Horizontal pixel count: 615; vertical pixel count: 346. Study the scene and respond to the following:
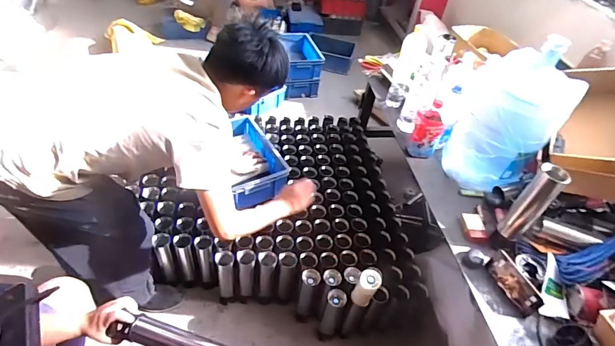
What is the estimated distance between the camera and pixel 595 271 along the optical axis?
96.9 cm

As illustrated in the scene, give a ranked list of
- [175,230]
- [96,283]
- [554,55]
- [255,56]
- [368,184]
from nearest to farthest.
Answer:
1. [255,56]
2. [554,55]
3. [96,283]
4. [175,230]
5. [368,184]

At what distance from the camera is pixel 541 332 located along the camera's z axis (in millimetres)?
930

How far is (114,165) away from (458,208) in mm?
1033

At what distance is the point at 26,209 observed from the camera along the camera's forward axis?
944 millimetres

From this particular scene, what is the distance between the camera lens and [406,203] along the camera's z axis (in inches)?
80.16

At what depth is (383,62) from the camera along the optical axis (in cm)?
175.4

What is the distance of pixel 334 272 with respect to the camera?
1.36m

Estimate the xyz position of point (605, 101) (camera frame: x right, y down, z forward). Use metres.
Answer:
(1.104, -0.265, 1.375)

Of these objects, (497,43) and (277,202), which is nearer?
(277,202)

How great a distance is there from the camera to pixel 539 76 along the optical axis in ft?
3.55

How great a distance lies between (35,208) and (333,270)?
93.8 centimetres

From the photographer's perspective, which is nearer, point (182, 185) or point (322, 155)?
point (182, 185)

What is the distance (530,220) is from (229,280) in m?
1.07

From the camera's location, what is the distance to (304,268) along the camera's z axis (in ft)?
4.56

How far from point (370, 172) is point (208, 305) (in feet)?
3.06

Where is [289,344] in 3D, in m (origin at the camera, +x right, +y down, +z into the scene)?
(-0.070, 0.665, 1.443)

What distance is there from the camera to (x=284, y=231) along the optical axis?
1484 mm

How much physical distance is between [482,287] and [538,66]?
0.66 metres

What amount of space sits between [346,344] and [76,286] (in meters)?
1.01

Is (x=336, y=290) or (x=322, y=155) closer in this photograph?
(x=336, y=290)

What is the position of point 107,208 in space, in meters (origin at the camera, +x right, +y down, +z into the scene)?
(-0.578, 0.102, 1.075)

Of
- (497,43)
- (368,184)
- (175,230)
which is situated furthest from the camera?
(497,43)
